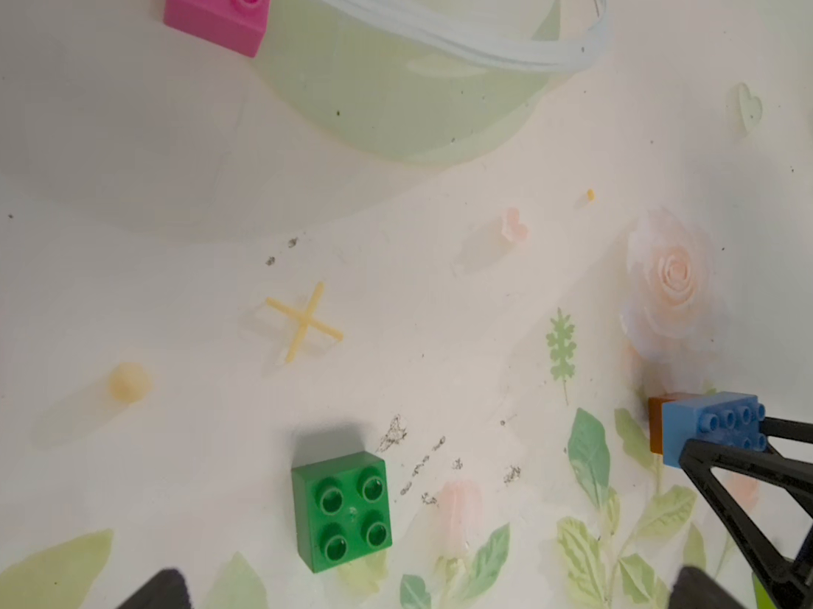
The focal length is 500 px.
If this image were rotated 180 degrees, which side of the gripper would the light blue brick near (722, 417) be on, right or left? -> left
After the dark green lego brick near (339, 487) and the light blue brick near (722, 417) trade places, the light blue brick near (722, 417) ends up on which side of where it started in the image, left or right? -> left
A rangefinder aimed at the dark green lego brick near (339, 487) accidentally measured the light blue brick near (722, 417) instead. Is the resulting reading for the dark green lego brick near (339, 487) too low or too high? -> too high
